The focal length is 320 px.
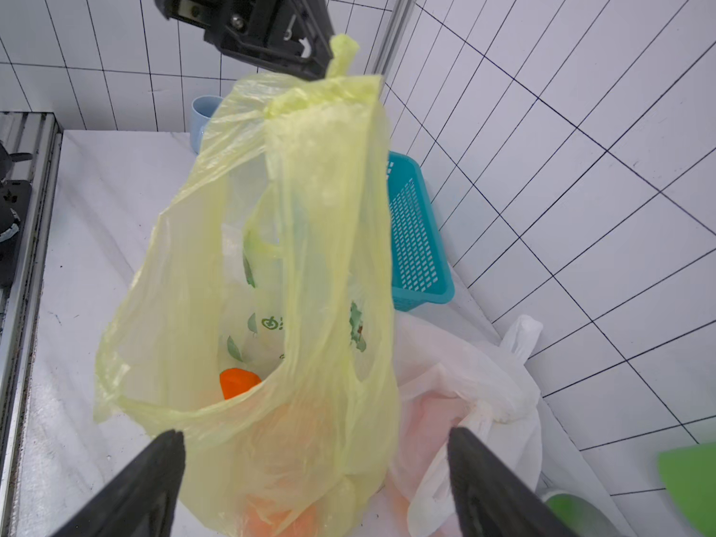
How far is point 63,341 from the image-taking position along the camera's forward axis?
35.5cm

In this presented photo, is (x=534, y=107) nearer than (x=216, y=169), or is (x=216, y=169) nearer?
(x=216, y=169)

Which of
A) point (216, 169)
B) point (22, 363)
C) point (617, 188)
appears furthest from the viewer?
point (617, 188)

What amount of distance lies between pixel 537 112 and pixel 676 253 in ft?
0.83

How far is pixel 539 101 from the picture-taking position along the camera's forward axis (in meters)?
0.54

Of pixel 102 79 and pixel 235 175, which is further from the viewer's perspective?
pixel 102 79

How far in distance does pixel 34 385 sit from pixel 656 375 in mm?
761

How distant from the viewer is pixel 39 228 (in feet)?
1.38

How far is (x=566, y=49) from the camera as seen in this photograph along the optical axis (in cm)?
50.1

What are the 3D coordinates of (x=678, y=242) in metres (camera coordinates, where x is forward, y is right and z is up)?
(0.436, 0.371, 0.029)

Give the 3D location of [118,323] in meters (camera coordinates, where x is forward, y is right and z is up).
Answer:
(0.164, -0.137, -0.029)

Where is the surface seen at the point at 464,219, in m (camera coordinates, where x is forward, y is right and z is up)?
(0.682, 0.206, 0.094)

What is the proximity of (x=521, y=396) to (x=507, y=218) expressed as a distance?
0.31m

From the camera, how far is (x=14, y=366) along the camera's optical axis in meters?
0.32

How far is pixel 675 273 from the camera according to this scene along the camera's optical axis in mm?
443

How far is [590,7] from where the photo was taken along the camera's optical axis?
474 mm

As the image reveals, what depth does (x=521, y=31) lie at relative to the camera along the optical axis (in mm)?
548

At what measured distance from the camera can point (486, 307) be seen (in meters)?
0.66

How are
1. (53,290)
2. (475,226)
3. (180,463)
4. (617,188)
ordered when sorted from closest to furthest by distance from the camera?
(180,463) < (53,290) < (617,188) < (475,226)

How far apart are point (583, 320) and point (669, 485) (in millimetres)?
195

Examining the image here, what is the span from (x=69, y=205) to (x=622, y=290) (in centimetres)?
83.4

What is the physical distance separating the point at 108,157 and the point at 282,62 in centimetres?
56.3

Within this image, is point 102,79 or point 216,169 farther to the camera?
point 102,79
